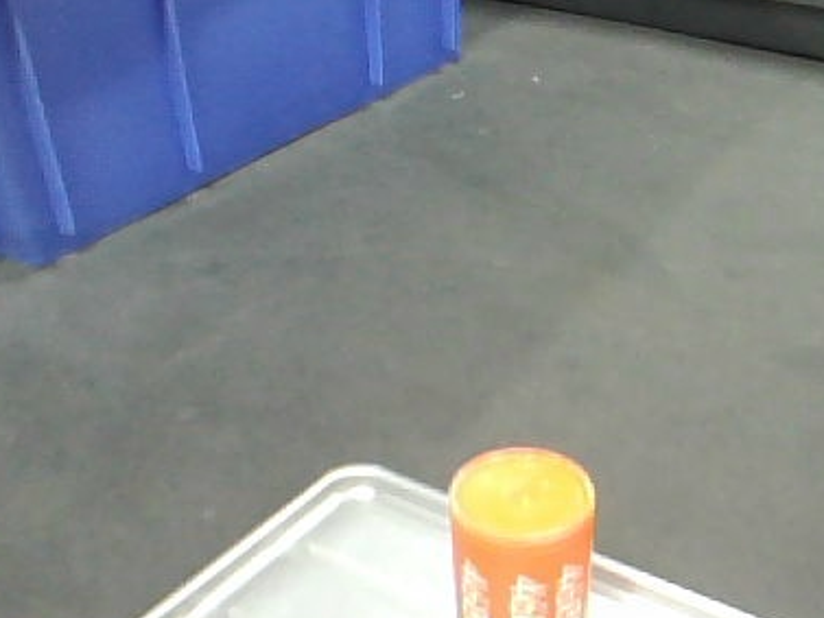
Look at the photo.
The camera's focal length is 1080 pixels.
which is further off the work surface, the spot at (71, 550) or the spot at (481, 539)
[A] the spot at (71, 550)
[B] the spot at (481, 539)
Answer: [B] the spot at (481, 539)
